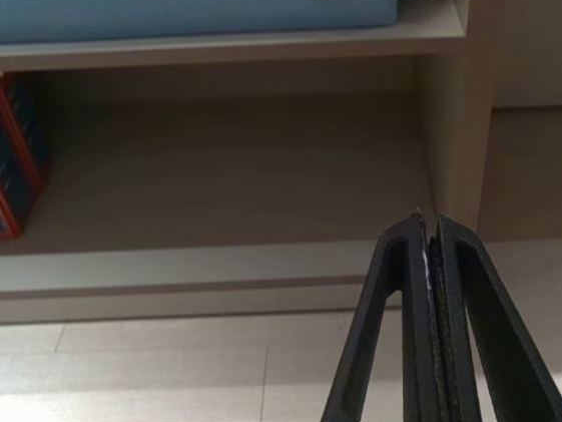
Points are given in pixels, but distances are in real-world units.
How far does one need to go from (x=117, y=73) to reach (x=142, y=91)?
55 millimetres

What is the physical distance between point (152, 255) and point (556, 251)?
63.2 centimetres

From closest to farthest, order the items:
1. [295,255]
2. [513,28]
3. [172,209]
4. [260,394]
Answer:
1. [260,394]
2. [295,255]
3. [172,209]
4. [513,28]

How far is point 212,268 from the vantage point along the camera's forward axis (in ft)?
3.166

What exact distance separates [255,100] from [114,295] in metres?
0.504

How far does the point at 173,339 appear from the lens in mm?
966

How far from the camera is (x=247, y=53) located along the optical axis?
71.5 cm

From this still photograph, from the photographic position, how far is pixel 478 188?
2.665 ft

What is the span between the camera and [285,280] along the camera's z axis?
3.058 ft

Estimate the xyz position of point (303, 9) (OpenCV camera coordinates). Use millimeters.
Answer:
(26, -210, 704)

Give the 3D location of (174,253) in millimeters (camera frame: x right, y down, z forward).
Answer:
(-153, 64, 996)

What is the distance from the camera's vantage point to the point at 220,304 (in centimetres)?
96.9

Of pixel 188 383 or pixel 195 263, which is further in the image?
pixel 195 263

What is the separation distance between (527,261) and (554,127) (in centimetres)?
37.9

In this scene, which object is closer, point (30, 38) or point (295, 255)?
point (30, 38)

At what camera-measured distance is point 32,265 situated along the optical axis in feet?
3.319

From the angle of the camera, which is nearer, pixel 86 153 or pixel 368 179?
pixel 368 179

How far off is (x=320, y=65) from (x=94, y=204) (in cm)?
48.2

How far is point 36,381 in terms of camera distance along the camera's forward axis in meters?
0.936

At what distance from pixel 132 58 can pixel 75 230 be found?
0.415 m

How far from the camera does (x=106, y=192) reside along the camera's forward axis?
1121 millimetres

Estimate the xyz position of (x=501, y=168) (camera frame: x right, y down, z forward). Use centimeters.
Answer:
(40.7, -7.9, 116.8)

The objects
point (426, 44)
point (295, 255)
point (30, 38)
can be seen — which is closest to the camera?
point (426, 44)
